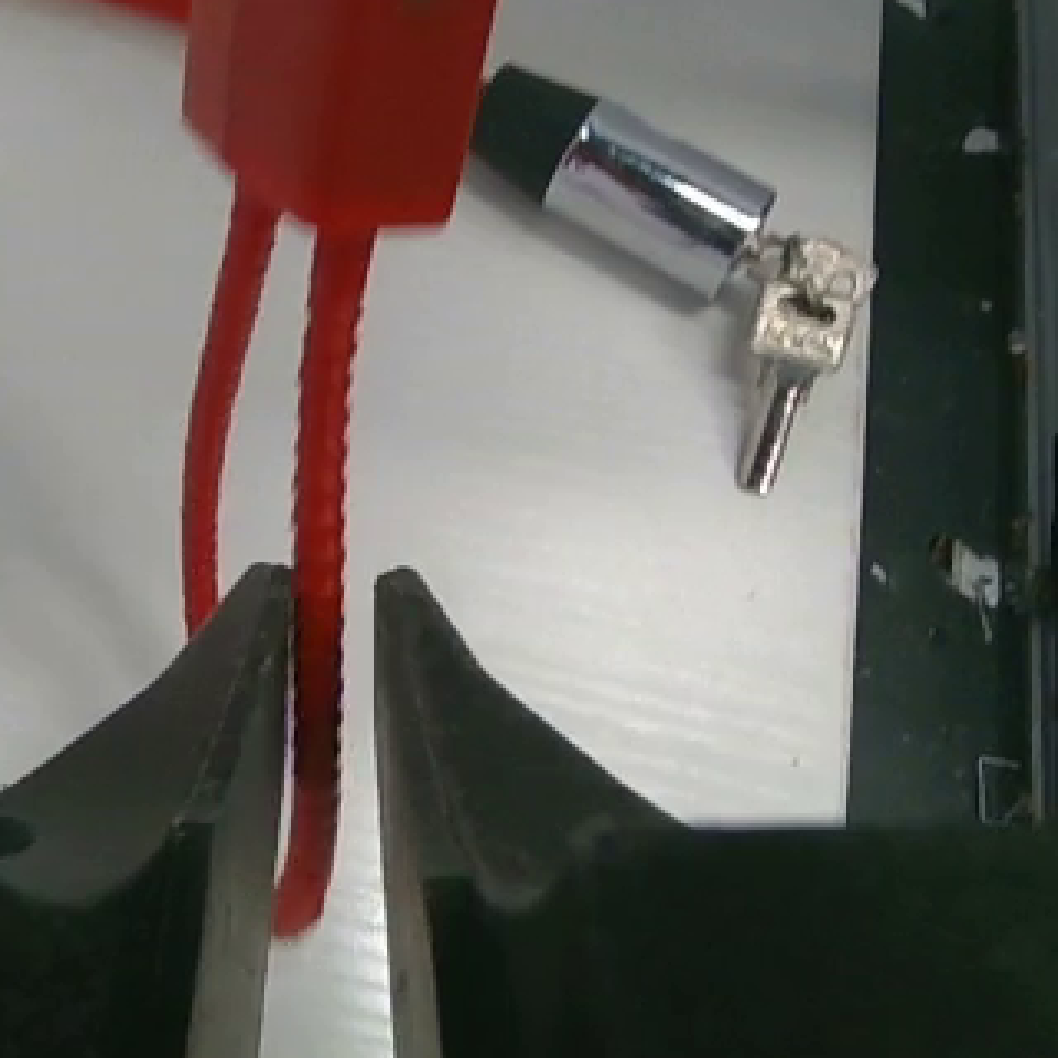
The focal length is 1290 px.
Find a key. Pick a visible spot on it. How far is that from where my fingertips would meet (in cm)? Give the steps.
Where the fingertips would meet: pixel (327, 591), depth ≈ 14.9 cm
Key: pixel (808, 305), depth ≈ 24.3 cm
Ahead = object depth - fingertip depth = 24.3 - 14.9 = 9.4 cm
Right of the fingertips ≈ 8.9 cm
Down from the fingertips ≈ -4.2 cm
Total distance = sqrt(ahead^2 + right^2 + down^2) = sqrt(9.4^2 + 8.9^2 + (-4.2)^2) = 13.6 cm
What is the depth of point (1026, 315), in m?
0.29
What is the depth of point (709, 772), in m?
0.22
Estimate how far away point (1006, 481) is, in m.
0.27
